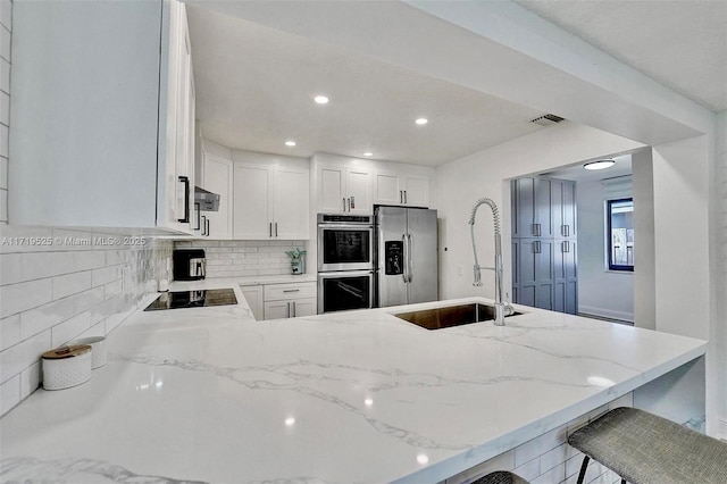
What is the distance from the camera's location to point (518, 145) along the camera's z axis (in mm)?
3102

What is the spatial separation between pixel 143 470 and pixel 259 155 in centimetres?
348

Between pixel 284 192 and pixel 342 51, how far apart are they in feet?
7.41

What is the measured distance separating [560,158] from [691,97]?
0.95 m

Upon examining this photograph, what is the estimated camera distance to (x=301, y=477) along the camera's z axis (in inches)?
20.1

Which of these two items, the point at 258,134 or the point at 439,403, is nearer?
the point at 439,403

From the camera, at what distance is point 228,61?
70.7 inches

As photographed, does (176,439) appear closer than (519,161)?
Yes

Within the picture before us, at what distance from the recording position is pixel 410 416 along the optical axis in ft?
2.27

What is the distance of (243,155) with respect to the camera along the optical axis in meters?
3.50

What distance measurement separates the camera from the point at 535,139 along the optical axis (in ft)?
9.63

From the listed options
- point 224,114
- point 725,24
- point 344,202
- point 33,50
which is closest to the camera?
point 33,50

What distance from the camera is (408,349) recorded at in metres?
1.15

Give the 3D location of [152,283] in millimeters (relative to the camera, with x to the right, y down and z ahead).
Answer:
(-1600, 315, 2316)

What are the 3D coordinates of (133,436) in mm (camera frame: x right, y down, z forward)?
(-466, 394, 618)

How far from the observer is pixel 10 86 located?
71 centimetres

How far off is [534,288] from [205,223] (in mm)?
4062

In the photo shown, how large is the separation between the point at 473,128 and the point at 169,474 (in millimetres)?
3063

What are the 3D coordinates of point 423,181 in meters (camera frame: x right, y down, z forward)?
(0.81, -0.83, 4.16)

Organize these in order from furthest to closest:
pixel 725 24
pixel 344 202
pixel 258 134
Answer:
pixel 344 202
pixel 258 134
pixel 725 24

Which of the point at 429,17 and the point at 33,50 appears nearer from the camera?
the point at 33,50

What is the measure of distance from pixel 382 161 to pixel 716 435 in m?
3.60

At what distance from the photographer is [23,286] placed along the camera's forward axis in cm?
73
